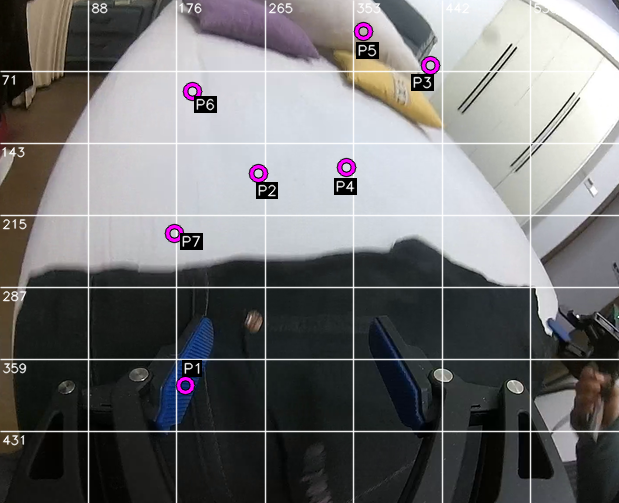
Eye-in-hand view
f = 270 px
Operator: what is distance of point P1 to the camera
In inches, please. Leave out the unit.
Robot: 3.0
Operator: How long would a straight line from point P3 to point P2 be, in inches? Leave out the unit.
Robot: 109.3
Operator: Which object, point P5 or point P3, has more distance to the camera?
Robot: point P3
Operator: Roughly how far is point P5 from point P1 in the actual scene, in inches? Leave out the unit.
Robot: 52.1
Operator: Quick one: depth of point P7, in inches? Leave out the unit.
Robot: 7.1
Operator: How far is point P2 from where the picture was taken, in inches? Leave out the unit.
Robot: 10.5
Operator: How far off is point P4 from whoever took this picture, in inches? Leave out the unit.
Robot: 14.6
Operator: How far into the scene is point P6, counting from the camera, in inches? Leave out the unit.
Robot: 12.1
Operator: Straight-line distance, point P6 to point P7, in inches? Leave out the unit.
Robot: 10.0
